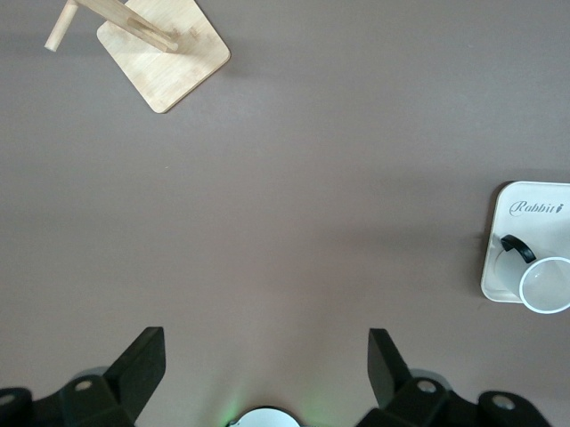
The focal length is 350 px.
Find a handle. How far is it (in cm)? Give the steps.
Location: (509, 242)
Endpoints: (502, 238), (535, 258)
Apparent size = sqrt((535 - 502)^2 + (258 - 238)^2) = 39 px
Actual size: about 5.8 cm
Depth = focal length * actual size / apparent size = 350 * 5.8 / 39 = 52.1 cm
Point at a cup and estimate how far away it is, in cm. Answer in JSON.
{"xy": [539, 280], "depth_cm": 61.7}
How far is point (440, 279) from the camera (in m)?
0.631
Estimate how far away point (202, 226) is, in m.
0.628
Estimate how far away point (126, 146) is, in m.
0.599
